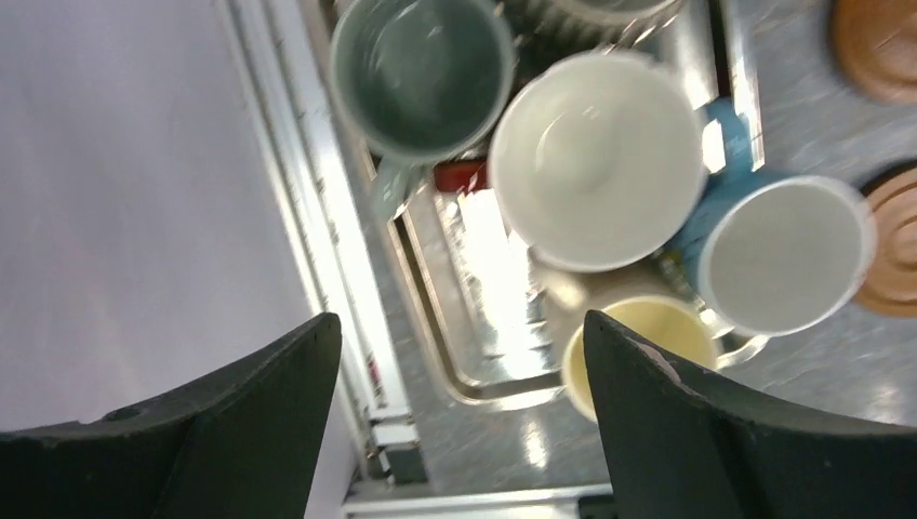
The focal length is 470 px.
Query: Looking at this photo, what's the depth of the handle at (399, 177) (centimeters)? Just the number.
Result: 25.8
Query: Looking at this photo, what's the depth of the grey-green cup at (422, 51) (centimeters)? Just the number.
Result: 30.5
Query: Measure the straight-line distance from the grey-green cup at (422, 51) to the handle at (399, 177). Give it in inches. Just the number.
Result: 4.1
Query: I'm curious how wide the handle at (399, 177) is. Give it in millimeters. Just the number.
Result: 22
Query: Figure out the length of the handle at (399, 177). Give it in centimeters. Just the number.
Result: 3.4
